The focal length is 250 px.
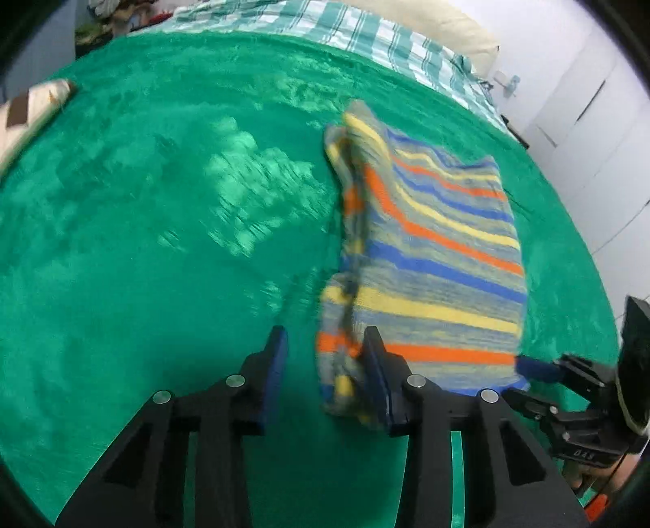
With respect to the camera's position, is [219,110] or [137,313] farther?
[219,110]

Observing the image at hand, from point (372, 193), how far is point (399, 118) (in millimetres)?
246

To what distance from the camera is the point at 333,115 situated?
24.7cm

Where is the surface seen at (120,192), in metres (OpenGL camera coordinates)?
(-0.141, 0.054, -0.127)

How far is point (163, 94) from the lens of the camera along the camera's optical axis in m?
0.20

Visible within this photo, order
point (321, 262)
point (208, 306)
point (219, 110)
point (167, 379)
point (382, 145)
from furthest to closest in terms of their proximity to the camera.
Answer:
point (219, 110) → point (382, 145) → point (321, 262) → point (208, 306) → point (167, 379)

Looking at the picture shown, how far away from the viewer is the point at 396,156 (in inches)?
7.58

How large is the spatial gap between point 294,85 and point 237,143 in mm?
177

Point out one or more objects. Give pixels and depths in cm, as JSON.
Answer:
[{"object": "green blanket", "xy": [162, 228], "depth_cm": 12.6}]

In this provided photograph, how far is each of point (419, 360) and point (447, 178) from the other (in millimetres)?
174

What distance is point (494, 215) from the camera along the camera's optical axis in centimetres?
19.8

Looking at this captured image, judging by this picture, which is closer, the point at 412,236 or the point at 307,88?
the point at 412,236

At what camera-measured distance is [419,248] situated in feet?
0.49

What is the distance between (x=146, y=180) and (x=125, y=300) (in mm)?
91

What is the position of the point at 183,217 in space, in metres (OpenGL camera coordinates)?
(-0.084, 0.032, -0.134)

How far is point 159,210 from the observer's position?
13.1 centimetres

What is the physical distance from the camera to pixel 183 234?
128mm

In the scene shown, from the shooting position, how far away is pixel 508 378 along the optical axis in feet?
0.41
